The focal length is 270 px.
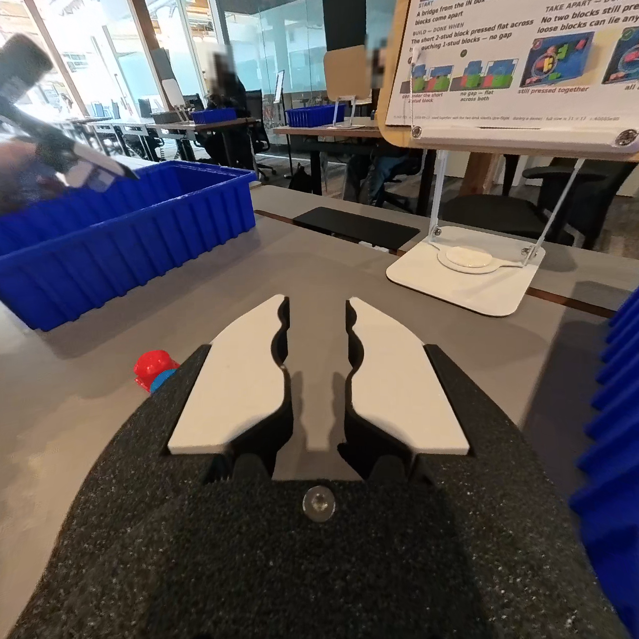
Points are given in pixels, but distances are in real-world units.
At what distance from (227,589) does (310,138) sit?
97.93 inches

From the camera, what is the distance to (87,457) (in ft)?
0.716

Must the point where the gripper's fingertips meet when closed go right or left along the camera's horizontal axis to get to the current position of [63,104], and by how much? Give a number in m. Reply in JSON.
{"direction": "left", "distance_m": 4.507}

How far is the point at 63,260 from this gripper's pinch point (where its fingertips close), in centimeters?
36.4

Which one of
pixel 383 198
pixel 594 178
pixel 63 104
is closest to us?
pixel 594 178

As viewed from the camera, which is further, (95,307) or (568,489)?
(95,307)

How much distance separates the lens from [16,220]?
447mm

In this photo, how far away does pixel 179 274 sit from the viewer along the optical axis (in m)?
0.436

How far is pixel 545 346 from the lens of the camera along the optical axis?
275 mm

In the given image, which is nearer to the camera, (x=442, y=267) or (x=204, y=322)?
(x=204, y=322)

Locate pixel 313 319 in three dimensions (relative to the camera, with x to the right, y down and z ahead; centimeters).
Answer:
(-0.7, 0.0, 33.2)

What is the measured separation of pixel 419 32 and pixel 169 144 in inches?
224.78

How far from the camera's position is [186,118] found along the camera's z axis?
10.148 feet

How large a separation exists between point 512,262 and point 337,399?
33.1 cm

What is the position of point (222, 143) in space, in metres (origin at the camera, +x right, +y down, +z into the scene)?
(-1.146, -2.075, 3.157)

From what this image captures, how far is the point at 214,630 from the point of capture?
0.118 ft

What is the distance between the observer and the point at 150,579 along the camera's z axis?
4.0cm

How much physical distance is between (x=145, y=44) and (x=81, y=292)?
18.703 ft

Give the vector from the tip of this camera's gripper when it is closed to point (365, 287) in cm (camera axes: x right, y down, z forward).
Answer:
(6.6, -3.5, 23.4)

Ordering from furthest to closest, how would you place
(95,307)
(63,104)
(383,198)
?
(63,104) > (383,198) > (95,307)

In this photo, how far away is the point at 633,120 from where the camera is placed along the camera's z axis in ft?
0.769

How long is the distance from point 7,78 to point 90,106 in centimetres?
699.4

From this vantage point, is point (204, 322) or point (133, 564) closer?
point (133, 564)

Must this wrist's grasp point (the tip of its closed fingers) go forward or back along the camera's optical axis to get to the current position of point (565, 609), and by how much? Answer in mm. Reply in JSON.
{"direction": "back", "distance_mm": 105}

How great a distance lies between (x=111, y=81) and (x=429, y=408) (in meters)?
7.502

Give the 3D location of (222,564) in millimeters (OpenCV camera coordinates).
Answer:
(-15, 38, 41)

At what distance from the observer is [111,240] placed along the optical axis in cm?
36.0
